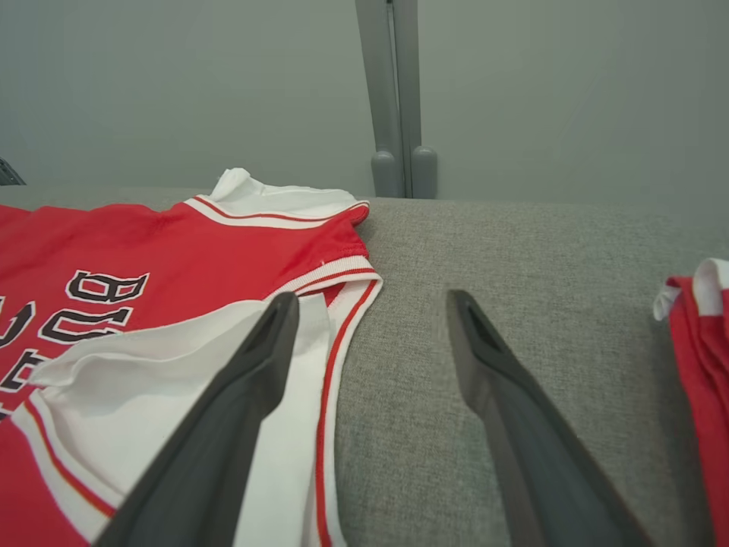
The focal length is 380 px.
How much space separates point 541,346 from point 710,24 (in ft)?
1.463

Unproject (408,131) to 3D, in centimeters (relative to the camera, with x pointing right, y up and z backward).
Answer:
(6.5, 20.8, -55.2)

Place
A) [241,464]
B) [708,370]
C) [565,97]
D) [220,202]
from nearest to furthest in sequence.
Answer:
[241,464], [708,370], [220,202], [565,97]

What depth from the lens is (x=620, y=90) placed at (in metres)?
0.439

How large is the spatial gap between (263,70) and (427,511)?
57.3 cm

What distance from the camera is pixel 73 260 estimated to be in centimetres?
26.2

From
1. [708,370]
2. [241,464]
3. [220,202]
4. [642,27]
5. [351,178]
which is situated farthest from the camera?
[351,178]

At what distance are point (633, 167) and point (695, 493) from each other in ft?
1.624

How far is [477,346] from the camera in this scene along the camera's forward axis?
0.085 meters

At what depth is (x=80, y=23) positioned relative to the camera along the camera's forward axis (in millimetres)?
555

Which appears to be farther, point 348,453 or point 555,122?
point 555,122

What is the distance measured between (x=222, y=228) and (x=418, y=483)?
0.207m

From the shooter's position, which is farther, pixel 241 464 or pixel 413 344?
pixel 413 344

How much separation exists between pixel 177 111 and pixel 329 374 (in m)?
0.625

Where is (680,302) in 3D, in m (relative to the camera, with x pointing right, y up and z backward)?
(0.129, -0.012, -0.152)

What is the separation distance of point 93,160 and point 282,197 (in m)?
0.713

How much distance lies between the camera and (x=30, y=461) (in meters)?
0.159

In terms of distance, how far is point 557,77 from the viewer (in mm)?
448

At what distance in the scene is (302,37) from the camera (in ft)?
1.594

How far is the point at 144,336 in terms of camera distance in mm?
162

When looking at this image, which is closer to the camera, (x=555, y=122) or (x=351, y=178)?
(x=555, y=122)

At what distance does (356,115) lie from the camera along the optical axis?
544mm

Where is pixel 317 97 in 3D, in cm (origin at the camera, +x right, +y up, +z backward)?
(-6.7, 25.4, -53.9)
